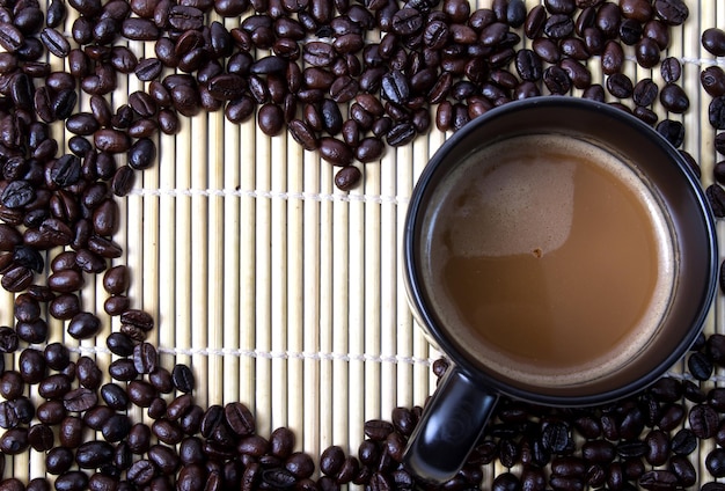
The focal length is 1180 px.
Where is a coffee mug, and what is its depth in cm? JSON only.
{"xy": [553, 264], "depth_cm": 32.5}
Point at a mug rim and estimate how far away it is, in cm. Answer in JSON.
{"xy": [429, 312], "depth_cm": 31.2}
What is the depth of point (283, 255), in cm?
36.6
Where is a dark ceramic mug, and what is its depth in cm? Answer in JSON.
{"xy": [483, 372], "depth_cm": 30.8}
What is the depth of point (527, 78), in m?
0.363
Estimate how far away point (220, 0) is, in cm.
36.3
